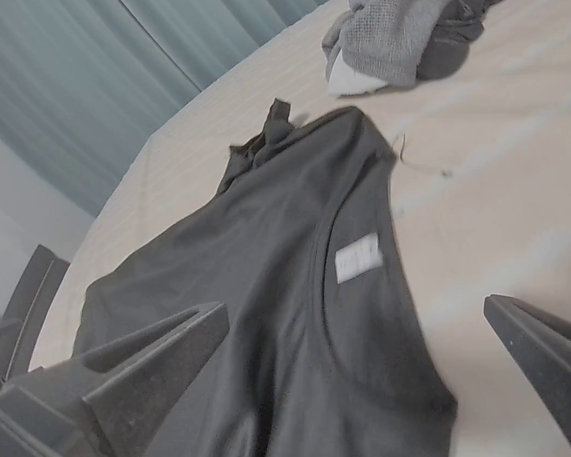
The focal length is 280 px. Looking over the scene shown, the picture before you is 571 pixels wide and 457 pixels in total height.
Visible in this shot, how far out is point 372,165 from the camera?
208mm

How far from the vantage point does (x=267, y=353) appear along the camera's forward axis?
0.605ft

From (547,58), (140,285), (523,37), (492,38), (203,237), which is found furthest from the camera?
(140,285)

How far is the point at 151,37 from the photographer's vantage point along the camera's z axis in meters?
1.236

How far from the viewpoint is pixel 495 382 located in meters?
0.095

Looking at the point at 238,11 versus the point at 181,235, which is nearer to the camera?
the point at 181,235

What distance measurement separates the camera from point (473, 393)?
9.9 centimetres

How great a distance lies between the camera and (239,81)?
78.0 cm

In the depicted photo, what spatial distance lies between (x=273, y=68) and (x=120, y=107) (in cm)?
140.5

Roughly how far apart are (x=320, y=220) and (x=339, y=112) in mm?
112

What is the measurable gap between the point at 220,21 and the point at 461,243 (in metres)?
1.530

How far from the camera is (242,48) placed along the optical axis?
50.33 inches

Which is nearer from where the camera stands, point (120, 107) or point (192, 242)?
point (192, 242)

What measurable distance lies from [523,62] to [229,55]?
4.860 ft

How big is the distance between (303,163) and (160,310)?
0.204 m

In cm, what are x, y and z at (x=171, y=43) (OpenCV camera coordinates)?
(-65.4, -92.7, 126.1)

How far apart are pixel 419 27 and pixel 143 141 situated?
6.257ft

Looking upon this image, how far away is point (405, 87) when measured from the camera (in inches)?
9.24

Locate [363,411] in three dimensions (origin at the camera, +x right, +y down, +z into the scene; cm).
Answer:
(3.4, 9.3, 12.9)

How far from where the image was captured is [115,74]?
1385 millimetres

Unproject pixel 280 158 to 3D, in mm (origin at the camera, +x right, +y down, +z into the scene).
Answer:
(-6, -66, 265)

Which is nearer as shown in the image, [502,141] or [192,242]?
[502,141]

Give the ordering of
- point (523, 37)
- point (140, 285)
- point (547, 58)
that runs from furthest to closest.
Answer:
1. point (140, 285)
2. point (523, 37)
3. point (547, 58)
